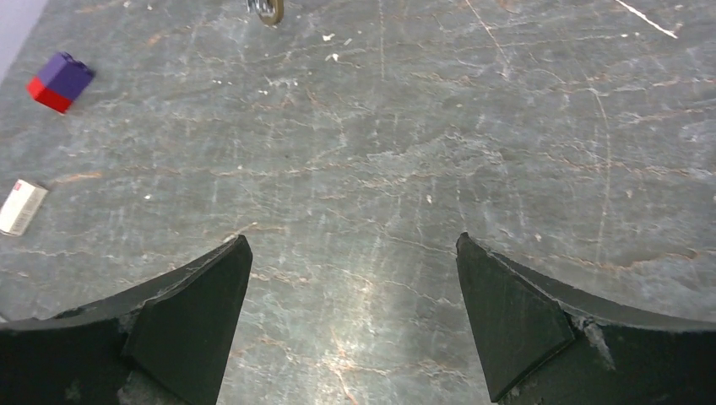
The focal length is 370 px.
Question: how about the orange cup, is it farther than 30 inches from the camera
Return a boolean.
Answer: no orange cup visible

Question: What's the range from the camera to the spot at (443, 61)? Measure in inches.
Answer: 11.1 inches

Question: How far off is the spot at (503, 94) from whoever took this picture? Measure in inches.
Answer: 10.2 inches

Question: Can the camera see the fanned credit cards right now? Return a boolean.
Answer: false

